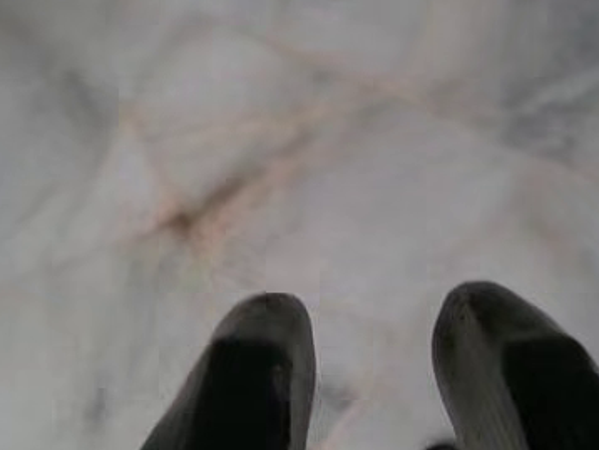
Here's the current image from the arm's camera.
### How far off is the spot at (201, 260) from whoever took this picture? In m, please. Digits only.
0.732

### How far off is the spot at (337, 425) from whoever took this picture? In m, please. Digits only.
0.658

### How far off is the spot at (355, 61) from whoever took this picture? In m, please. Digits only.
0.780

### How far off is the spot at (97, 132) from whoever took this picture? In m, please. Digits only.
0.815

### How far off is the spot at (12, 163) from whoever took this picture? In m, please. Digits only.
0.830

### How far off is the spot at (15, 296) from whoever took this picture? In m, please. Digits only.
0.780

